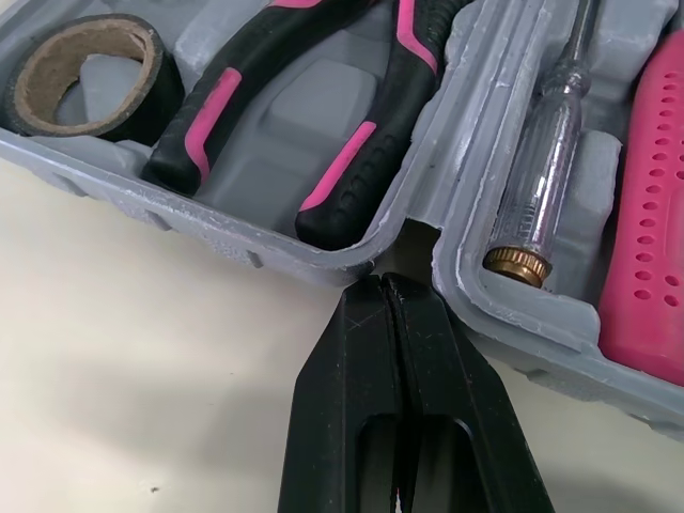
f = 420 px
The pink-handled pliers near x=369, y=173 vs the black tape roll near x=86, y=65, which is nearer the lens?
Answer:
the pink-handled pliers
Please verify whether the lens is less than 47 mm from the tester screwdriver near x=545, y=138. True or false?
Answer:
false
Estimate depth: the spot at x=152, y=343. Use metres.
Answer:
0.106 m
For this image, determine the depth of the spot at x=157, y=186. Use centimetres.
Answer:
8.9 cm
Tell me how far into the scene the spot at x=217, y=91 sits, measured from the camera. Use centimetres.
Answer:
10.2 cm
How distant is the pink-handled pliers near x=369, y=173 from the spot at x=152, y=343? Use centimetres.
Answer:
6.9 cm
